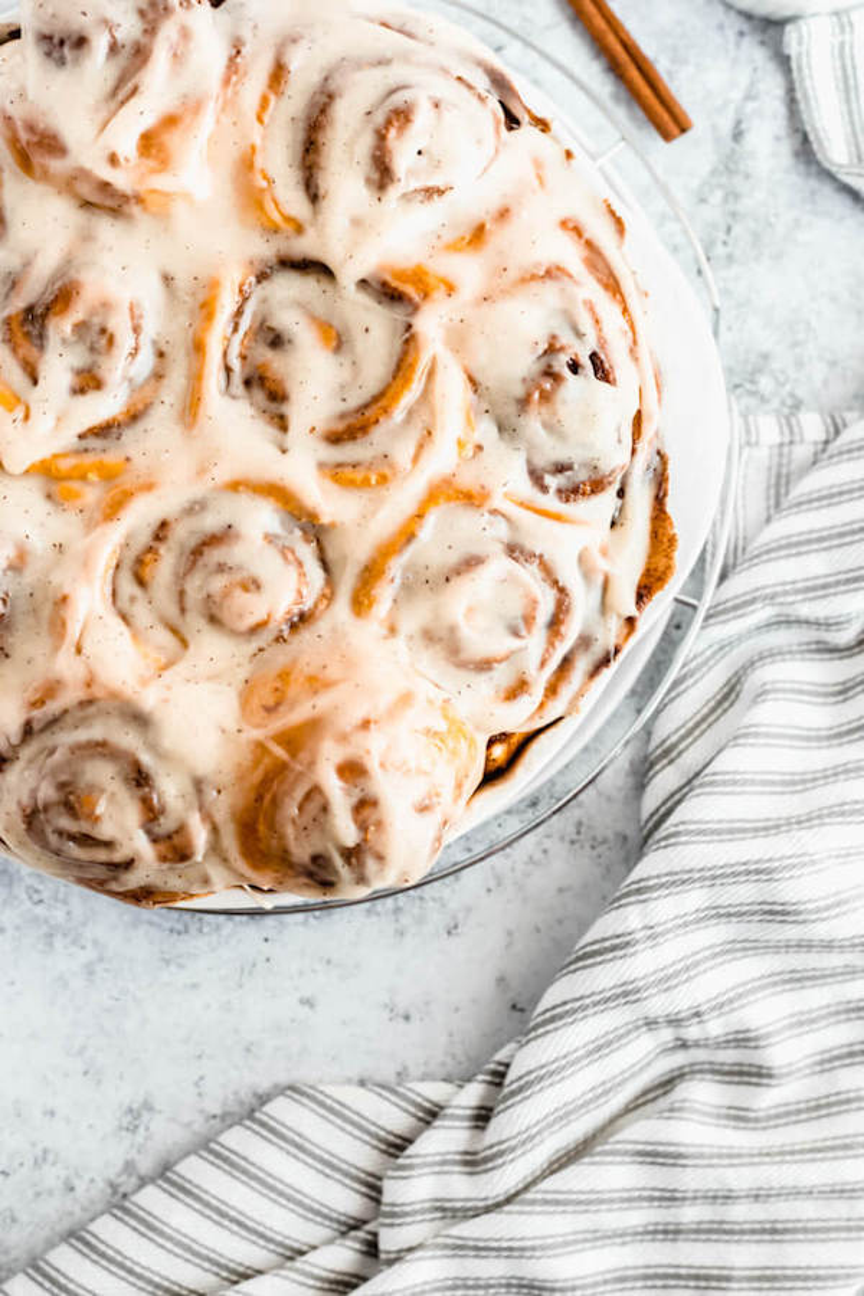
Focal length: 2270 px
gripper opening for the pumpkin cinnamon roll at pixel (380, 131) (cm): 8.5
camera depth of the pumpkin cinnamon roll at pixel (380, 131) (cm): 69.7
